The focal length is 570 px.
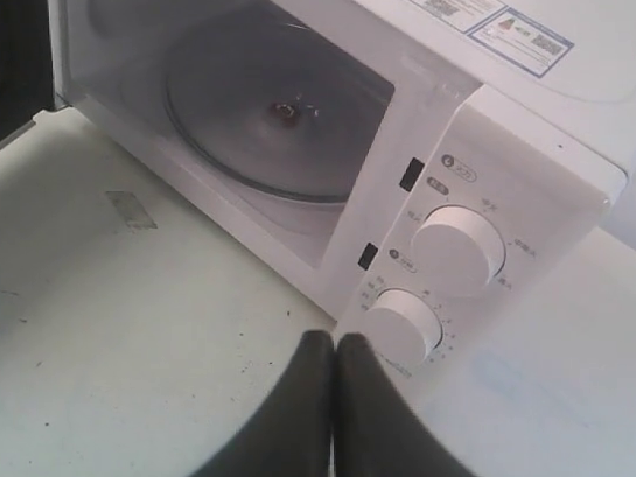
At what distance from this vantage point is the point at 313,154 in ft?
1.771

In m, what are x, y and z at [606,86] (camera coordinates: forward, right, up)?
(0.306, 0.155, 0.082)

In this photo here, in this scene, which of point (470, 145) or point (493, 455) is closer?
point (470, 145)

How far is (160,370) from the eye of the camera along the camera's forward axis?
41.6cm

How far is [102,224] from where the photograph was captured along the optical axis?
48.4 centimetres

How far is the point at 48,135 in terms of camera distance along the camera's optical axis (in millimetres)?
532

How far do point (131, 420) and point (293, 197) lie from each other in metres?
0.211

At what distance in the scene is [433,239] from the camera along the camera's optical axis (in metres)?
0.292

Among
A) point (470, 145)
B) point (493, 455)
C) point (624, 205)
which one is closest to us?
point (470, 145)

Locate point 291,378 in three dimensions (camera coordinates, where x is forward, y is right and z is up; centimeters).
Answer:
(9.6, -0.4, -2.3)

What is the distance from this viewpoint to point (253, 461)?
2.84 inches

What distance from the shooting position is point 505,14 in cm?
33.5

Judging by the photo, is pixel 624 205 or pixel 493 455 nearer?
pixel 493 455

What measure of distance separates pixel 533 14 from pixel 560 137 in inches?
4.98

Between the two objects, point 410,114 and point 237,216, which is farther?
point 237,216

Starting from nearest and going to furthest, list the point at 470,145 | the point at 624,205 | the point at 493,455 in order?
the point at 470,145, the point at 493,455, the point at 624,205

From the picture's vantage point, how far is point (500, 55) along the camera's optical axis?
0.300 metres

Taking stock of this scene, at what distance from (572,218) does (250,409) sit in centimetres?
26.2

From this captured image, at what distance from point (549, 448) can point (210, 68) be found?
466mm

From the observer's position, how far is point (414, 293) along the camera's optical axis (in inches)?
13.28

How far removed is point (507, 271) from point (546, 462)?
0.239 metres

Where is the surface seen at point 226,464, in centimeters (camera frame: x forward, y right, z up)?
(7.1, -1.1, -2.7)

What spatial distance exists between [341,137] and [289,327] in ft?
0.667
